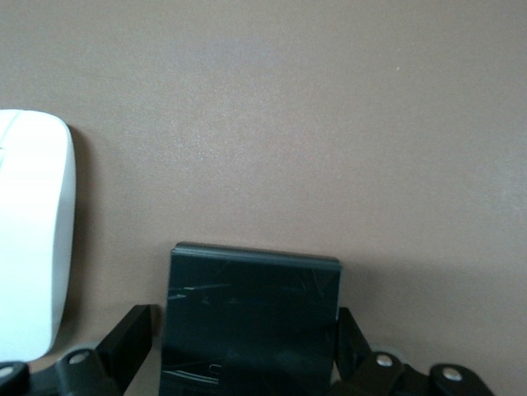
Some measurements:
[request] Is the mouse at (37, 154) to your left, gripper-wise? (Y/N)
[reply] Y
[request] Is it an upward or downward move in the gripper's image to point at the mouse? Reply in plain English.
[reply] Up.
[request] So how far away from us is the mouse in this picture? Answer in cm. Round it. Reply in plain English.
[reply] Close to 13cm.
